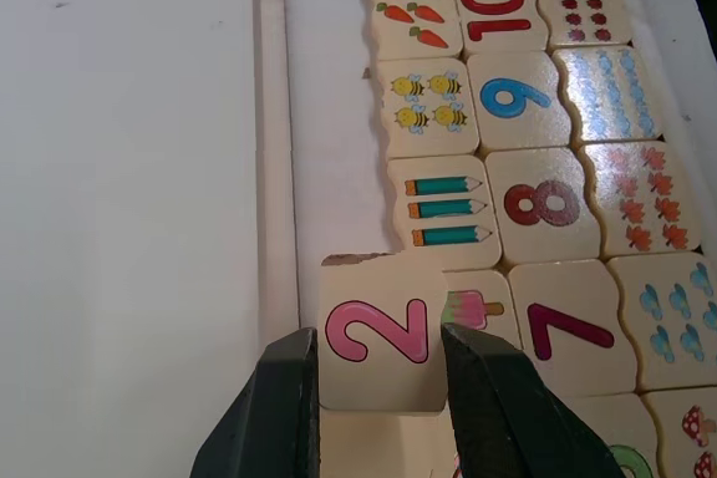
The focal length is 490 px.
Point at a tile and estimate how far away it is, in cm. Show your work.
Location: (674, 315)
Opposite edges: (660, 255), (691, 385)
Apparent size = sqrt((691 - 660)**2 + (385 - 255)**2) = 134 px
Real size ~ 3.5 cm
Depth = focal length * real size / apparent size = 490 * 3.5 / 134 = 12.8 cm
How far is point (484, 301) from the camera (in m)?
0.13
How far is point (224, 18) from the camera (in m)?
0.17
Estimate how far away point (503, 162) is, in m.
0.14
